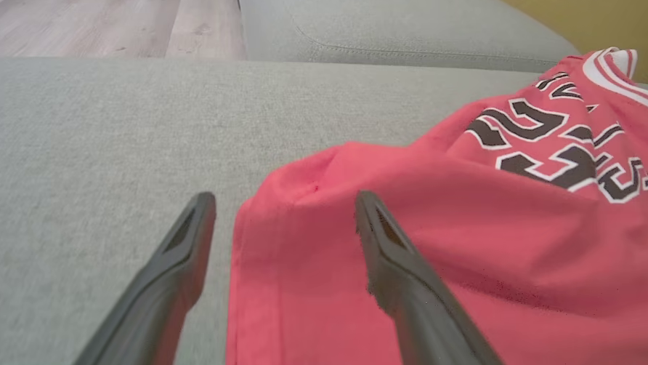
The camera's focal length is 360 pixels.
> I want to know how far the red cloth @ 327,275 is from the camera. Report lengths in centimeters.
Around 14.6 cm.
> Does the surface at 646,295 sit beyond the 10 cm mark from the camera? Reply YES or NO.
YES.
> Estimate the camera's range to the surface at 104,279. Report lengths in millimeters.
Around 135 mm.
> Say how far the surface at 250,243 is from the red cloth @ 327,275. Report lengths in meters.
Around 0.034 m.
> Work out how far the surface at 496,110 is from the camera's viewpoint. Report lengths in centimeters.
Around 23.5 cm.
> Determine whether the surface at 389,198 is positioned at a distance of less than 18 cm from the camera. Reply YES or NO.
YES.
